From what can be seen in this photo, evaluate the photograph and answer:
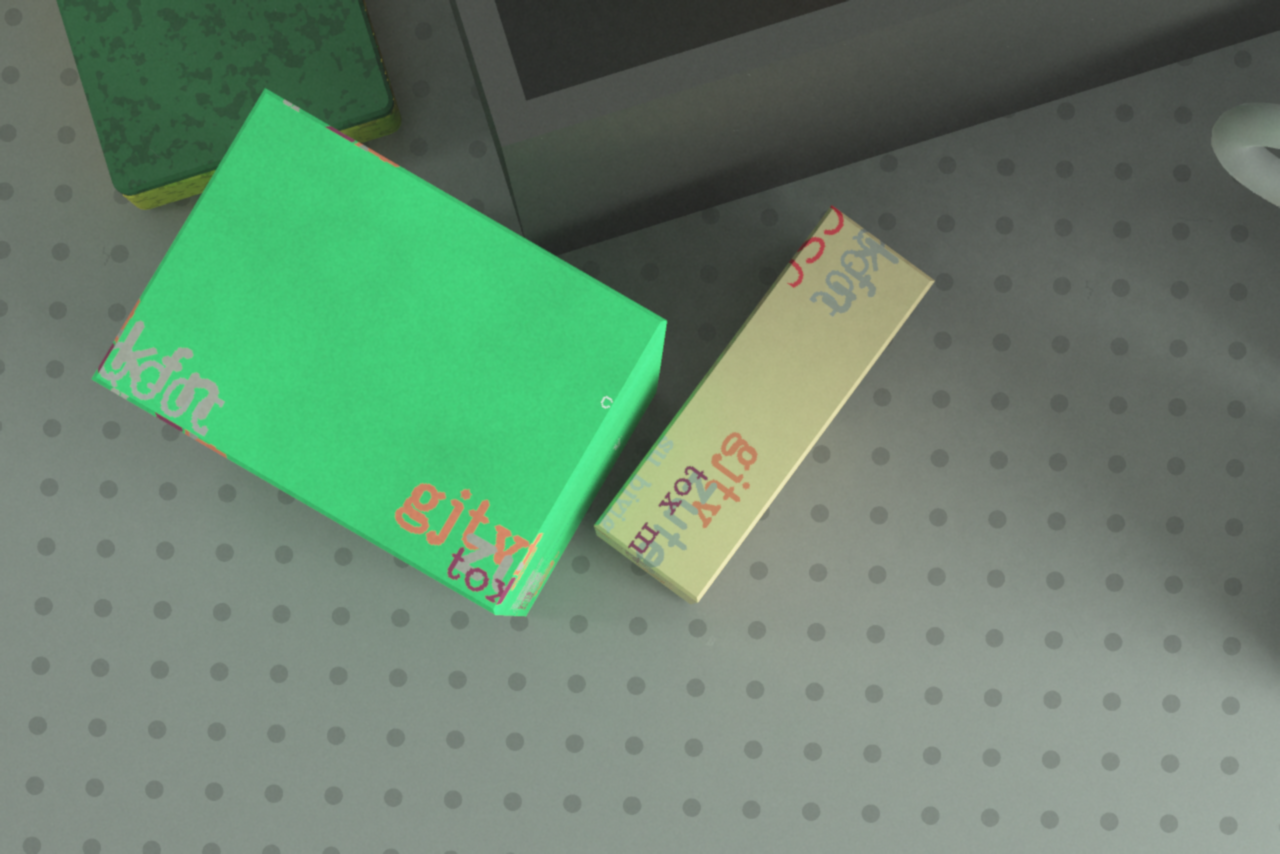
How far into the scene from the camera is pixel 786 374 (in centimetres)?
61.8

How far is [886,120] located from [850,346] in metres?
0.057

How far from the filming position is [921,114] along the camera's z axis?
64.6cm

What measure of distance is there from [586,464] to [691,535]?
0.275 ft

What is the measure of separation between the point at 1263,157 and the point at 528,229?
0.177 meters

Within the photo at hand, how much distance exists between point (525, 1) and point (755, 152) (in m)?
0.097

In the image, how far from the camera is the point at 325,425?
1.708ft

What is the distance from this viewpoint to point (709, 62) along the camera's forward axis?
52.1 centimetres

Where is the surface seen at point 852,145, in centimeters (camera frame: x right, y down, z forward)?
(5.1, -6.7, 66.0)

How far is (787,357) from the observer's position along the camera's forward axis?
61.8 cm

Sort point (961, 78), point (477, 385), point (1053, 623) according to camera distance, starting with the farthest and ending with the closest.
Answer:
point (1053, 623) → point (961, 78) → point (477, 385)

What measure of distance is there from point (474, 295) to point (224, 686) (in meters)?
0.196

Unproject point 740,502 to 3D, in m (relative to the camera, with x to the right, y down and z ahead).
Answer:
(0.022, 0.017, 0.616)

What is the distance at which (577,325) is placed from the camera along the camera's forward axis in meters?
0.522

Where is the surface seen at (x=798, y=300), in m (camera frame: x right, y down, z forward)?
(0.035, -0.028, 0.619)

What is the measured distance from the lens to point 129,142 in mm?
662

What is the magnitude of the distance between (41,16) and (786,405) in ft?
0.722

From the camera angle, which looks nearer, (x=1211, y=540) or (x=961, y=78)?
(x=961, y=78)

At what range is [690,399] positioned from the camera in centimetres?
61.8

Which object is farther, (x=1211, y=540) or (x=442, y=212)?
(x=1211, y=540)

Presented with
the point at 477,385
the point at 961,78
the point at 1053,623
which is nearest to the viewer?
the point at 477,385

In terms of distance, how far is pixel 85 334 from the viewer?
27.09 inches
